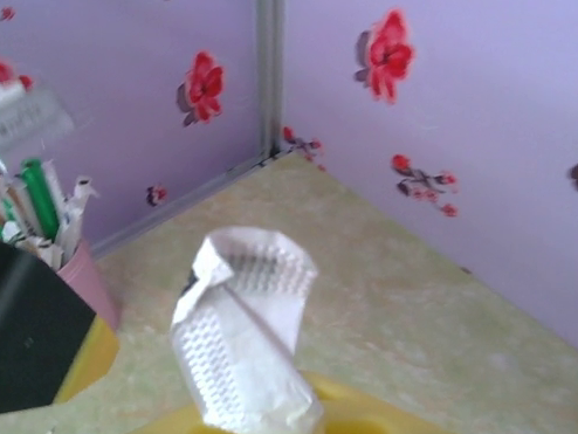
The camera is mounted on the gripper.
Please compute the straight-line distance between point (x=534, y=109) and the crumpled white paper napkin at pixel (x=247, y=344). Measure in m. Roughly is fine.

Looks like 0.49 m.

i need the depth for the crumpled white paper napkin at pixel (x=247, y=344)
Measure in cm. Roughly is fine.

The crumpled white paper napkin at pixel (x=247, y=344) sits about 6 cm away.

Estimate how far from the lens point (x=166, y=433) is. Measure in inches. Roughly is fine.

Depth: 3 in.

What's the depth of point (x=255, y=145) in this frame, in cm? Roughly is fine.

Point (x=255, y=145) sits about 84 cm away.

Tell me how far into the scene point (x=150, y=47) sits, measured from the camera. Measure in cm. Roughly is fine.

Maybe 59 cm.

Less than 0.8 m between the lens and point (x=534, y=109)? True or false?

true

